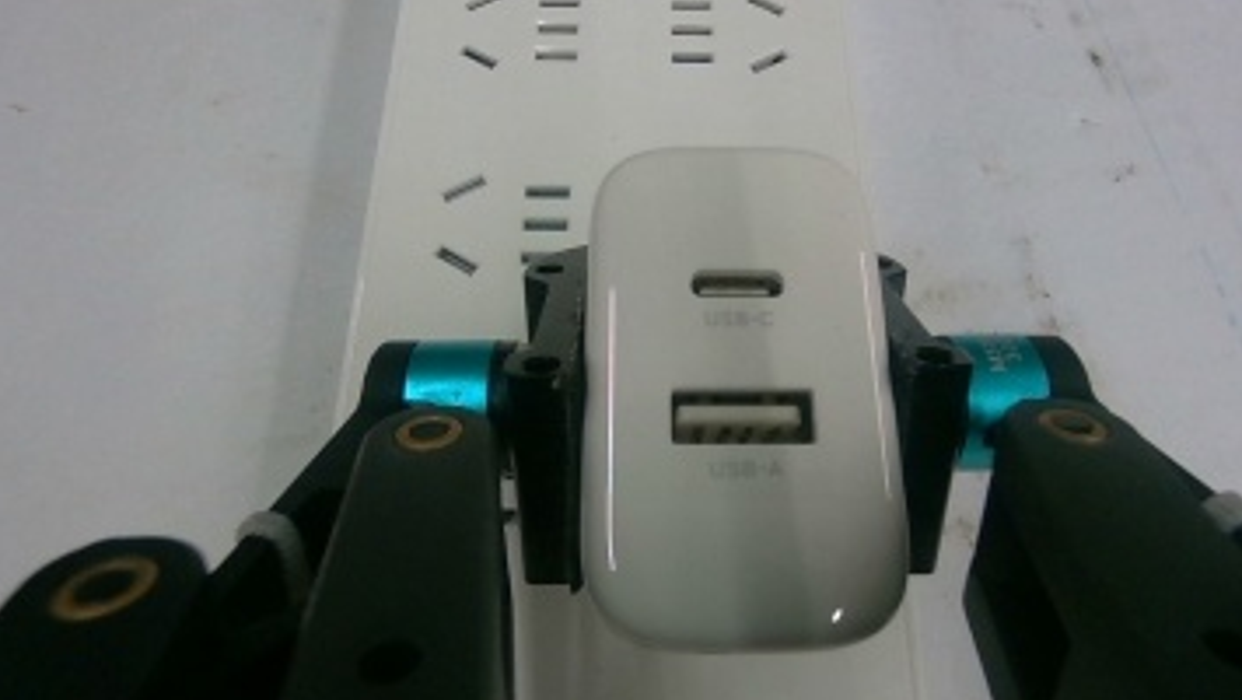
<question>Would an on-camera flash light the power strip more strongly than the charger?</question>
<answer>no</answer>
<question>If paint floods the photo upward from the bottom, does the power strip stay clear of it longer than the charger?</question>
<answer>yes</answer>
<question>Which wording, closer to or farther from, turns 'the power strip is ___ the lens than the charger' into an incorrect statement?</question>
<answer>closer to</answer>
